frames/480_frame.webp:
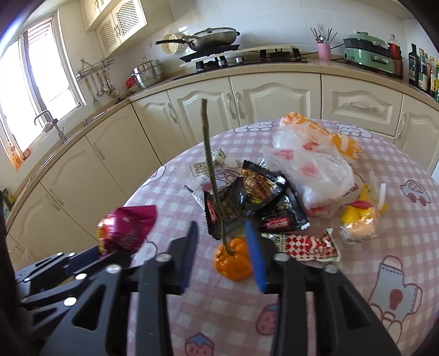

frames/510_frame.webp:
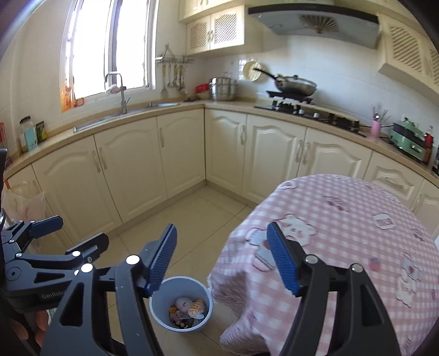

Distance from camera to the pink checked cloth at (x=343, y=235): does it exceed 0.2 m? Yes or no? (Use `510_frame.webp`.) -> Yes.
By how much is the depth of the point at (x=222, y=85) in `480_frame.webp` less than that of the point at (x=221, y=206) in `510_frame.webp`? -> 0.709 m.
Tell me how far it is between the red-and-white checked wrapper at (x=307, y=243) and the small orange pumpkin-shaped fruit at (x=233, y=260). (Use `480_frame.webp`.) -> 0.067 m.
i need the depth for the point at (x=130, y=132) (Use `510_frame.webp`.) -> 0.891 m.
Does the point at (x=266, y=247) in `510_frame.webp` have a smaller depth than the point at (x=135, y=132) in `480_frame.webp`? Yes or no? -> Yes.
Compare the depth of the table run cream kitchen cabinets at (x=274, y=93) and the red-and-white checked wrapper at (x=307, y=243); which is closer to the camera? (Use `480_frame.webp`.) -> The red-and-white checked wrapper.
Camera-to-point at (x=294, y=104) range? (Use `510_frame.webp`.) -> 1.031 m.
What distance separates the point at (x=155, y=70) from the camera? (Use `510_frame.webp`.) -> 1.316 m.
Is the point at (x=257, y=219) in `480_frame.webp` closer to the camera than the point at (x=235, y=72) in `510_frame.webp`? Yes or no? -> Yes.
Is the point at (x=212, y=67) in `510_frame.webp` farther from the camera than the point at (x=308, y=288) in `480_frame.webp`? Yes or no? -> Yes.
